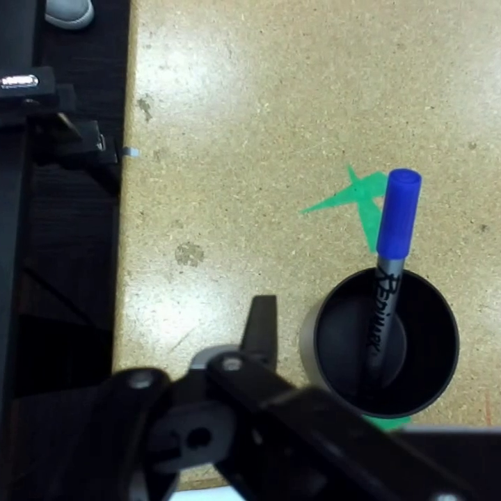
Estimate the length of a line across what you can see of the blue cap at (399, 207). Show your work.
Actual size: about 4.4 cm
Edge pixels: (391, 258), (406, 169)
Apparent size = sqrt((406 - 391)^2 + (258 - 169)^2) = 90 px
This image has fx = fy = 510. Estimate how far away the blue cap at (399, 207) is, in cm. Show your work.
Depth = focal length * actual size / apparent size = 510 * 4.4 / 90 = 24.9 cm
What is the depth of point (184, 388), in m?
0.11
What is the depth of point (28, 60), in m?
0.32
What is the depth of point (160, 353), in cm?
34.9
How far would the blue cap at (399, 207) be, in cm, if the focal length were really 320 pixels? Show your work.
Depth = focal length * actual size / apparent size = 320 * 4.4 / 90 = 15.6 cm
